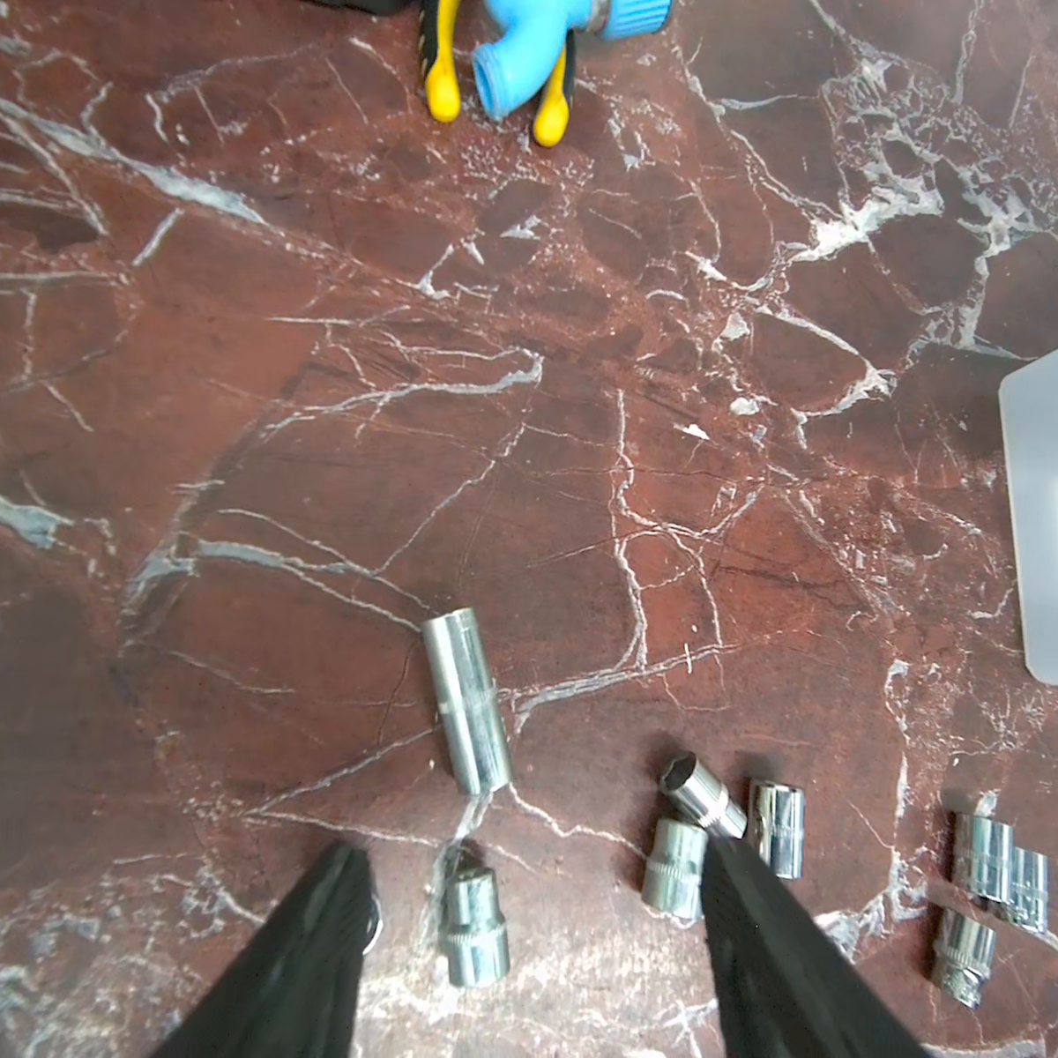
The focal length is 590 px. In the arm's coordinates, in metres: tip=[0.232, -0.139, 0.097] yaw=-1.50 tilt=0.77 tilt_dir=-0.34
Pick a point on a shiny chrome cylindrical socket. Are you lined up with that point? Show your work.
Shiny chrome cylindrical socket: at (462, 677)
Where the gripper would land if lowered straight down: (429, 775)
Error right in the picture ≈ 0.006 m
Error up in the picture ≈ 0.027 m
Picture right, in the arm's axes = (cos(yaw), sin(yaw)) = (cos(-1.50), sin(-1.50)) = (0.071, -0.997)
Picture up, in the arm's axes = (-sin(yaw), cos(yaw)) = (0.997, 0.071)
Move = error right * picture right + error up * picture up = 0.006 * (0.071, -0.997) + 0.027 * (0.997, 0.071) = (0.027, -0.004) m
Target = tip + move = (0.232, -0.139) + (0.027, -0.004) = (0.259, -0.143) m
Length of the move = sqrt(0.027^2 + (-0.004)^2) = 0.027 m
Lined up (within 0.02 m)? 0.027 >= 0.02, so no
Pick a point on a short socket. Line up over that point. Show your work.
Short socket: at (691, 784)
Where the gripper would land if lowered straight down: (429, 775)
Error right in the picture ≈ 0.079 m
Error up in the picture ≈ -0.005 m
Picture right, in the arm's axes = (cos(yaw), sin(yaw)) = (cos(-1.50), sin(-1.50)) = (0.071, -0.997)
Picture up, in the arm's axes = (-sin(yaw), cos(yaw)) = (0.997, 0.071)
Move = error right * picture right + error up * picture up = 0.079 * (0.071, -0.997) + (-0.005) * (0.997, 0.071) = (0.001, -0.079) m
Target = tip + move = (0.232, -0.139) + (0.001, -0.079) = (0.233, -0.218) m
Length of the move = sqrt(0.001^2 + (-0.079)^2) = 0.079 m
Lined up before the move (within 0.02 m)? 0.079 >= 0.02, so no
